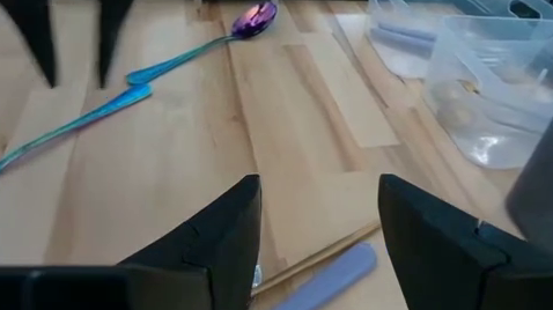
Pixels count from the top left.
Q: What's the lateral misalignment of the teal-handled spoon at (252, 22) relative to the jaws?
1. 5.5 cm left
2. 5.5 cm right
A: 1.
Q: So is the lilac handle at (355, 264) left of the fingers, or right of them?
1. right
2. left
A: 1.
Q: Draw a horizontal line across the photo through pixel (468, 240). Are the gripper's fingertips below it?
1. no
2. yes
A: 1.
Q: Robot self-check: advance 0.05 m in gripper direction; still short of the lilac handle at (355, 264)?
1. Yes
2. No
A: 1.
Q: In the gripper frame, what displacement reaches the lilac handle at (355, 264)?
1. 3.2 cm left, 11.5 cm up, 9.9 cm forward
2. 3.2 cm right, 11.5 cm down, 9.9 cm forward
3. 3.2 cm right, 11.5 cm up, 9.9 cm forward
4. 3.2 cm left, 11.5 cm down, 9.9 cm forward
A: 2.
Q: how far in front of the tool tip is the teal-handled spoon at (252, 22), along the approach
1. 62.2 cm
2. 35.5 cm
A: 2.
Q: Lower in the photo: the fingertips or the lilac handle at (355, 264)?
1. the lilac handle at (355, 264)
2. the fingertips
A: 1.
